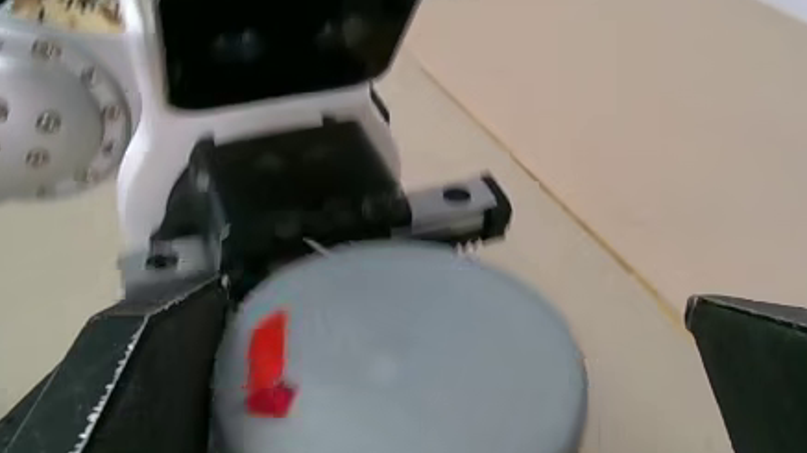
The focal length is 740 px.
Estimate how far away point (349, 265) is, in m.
0.108
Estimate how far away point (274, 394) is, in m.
0.089
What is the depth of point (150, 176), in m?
0.146
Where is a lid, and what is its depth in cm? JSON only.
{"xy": [401, 370], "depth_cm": 9.1}
